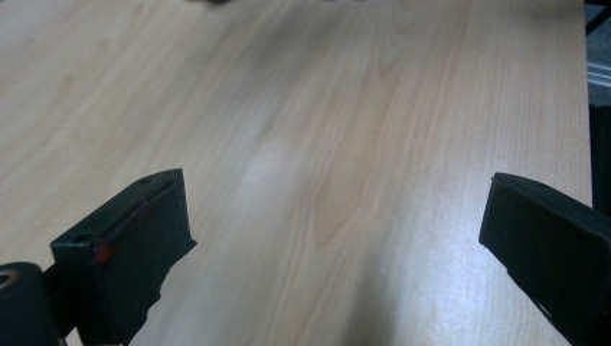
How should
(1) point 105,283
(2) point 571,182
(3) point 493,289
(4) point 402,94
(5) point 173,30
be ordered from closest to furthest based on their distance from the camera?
(1) point 105,283, (3) point 493,289, (2) point 571,182, (4) point 402,94, (5) point 173,30

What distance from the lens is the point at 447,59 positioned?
0.221 metres

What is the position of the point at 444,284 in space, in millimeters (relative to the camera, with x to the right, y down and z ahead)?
(66, 53, 149)

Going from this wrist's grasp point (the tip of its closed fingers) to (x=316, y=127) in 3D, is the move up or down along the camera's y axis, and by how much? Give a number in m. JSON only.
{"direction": "up", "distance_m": 0.036}

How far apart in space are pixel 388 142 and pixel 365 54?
0.260ft

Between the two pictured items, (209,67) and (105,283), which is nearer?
(105,283)

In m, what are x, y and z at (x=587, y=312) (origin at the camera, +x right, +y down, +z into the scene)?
(0.056, 0.027, 0.062)

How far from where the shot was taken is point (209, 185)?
0.600 ft

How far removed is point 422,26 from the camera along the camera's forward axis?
24.0cm

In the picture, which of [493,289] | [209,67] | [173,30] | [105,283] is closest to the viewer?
[105,283]

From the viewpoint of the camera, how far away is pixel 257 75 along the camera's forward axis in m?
0.225

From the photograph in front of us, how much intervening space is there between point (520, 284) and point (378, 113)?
0.140 meters

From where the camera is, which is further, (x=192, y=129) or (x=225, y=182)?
(x=192, y=129)

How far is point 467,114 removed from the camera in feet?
0.645

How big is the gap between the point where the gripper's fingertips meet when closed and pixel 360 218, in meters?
0.060

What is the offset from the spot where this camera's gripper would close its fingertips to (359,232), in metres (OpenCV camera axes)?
(0.019, 0.024, 0.050)

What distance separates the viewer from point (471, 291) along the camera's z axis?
0.481ft

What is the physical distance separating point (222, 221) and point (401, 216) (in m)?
0.097

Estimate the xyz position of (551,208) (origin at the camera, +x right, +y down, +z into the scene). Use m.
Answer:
(0.054, 0.008, 0.068)

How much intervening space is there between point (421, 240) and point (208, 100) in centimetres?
16.2

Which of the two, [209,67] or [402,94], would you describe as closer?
[402,94]

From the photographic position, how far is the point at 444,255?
15.5 centimetres

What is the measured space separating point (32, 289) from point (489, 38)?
281mm

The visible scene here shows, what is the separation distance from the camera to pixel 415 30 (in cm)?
23.8

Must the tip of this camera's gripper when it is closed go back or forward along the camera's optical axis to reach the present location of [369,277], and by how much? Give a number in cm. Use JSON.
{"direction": "forward", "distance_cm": 3.9}

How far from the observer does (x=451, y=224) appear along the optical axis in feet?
0.534

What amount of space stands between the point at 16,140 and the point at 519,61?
1.143 feet
